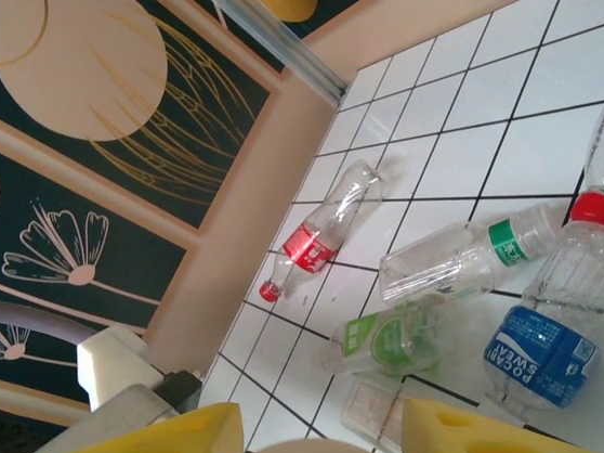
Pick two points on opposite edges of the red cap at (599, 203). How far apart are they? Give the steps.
Actual size ≈ 2.1 cm
Endpoints: (596, 222), (601, 193)
Size in pixels = √((601 − 596)² + (222 − 193)²) = 29 px
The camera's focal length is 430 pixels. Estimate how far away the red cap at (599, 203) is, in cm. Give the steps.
Distance from the camera = focal length × actual size ÷ size in pixels = 430 × 2.1 ÷ 29 = 31.1 cm
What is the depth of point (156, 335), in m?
0.76
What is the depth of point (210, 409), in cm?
8.5
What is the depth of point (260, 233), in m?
0.85
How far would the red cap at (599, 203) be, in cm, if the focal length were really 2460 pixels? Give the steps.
Distance from the camera = focal length × actual size ÷ size in pixels = 2460 × 2.1 ÷ 29 = 178.1 cm
